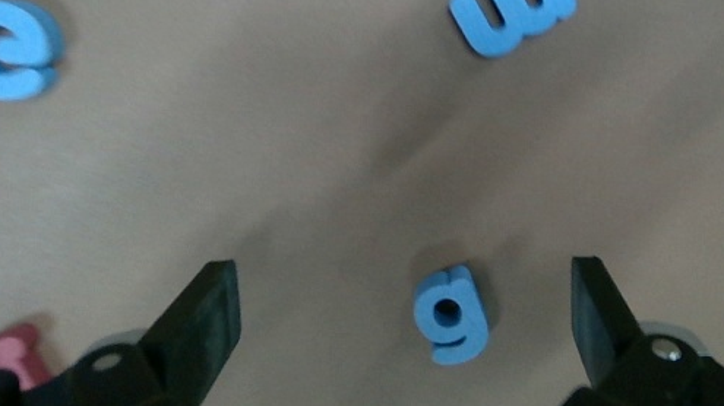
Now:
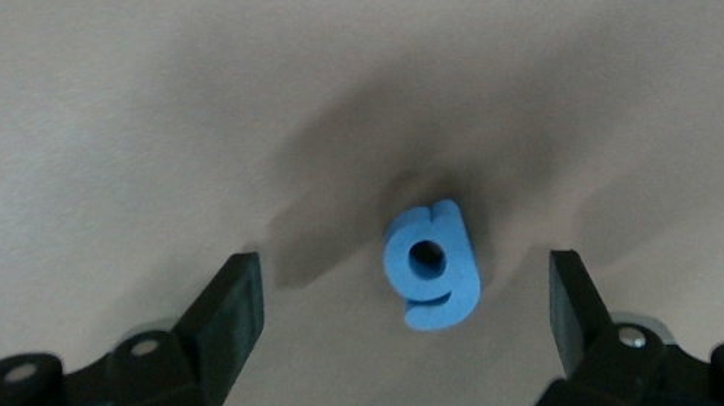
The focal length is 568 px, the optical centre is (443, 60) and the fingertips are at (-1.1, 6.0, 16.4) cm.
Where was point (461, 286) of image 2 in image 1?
[473, 331]
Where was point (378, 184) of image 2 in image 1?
[407, 255]
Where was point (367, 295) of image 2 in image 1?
[402, 340]
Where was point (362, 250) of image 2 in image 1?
[396, 307]
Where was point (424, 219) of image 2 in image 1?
[444, 282]
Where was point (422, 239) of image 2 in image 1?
[443, 298]
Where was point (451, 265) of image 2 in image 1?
[465, 315]
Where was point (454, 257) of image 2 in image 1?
[467, 309]
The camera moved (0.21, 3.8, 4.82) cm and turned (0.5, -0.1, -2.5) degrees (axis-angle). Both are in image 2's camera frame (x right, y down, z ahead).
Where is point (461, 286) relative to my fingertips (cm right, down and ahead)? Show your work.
In image 1: (473, 331)
Lens distortion: small
Corrected for the turn = (473, 331) rotated by (-0.5, 0.1, 2.5) degrees = (462, 338)
Disparity in y = 338 - 286 = 52 px
Pixels from centre = 338 - 60 = 278 px
Depth = (focal length * move down - pixels from centre * move ahead) / disparity = (568 * 3.8 - 278 * 4.82) / 52 = (2158.4 - 1339.96) / 52 = 818.44 / 52 = 15.7 cm
Right of the camera = (x - centre x) * depth / focal length = (461 - 443) * 15.7 / 568 = 0.5 cm
Down from the camera = (y - centre y) * depth / focal length = (286 - 60) * 15.7 / 568 = 6.2 cm
Offset = (right, down, depth) - fingertips = (0.5, 6.2, 15.7) - (-1.1, 6.0, 16.4) = (1.6, 0.2, -0.7) cm
Would the fingertips close on that exact spot? yes
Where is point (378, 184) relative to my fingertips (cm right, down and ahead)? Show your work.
In image 1: (407, 255)
Lens distortion: small
Corrected for the turn = (407, 255) rotated by (-0.5, 0.1, 2.5) degrees = (399, 259)
Disparity in y = 259 - 184 = 75 px
Pixels from centre = 259 - 60 = 199 px
Depth = (focal length * move down - pixels from centre * move ahead) / disparity = (568 * 3.8 - 199 * 4.82) / 75 = (2158.4 - 959.18) / 75 = 1199.22 / 75 = 16.0 cm
Right of the camera = (x - centre x) * depth / focal length = (378 - 443) * 16.0 / 568 = -1.8 cm
Down from the camera = (y - centre y) * depth / focal length = (184 - 60) * 16.0 / 568 = 3.5 cm
Offset = (right, down, depth) - fingertips = (-1.8, 3.5, 16.0) - (-1.1, 6.0, 16.4) = (-0.7, -2.5, -0.4) cm
Would the fingertips close on that exact spot? no
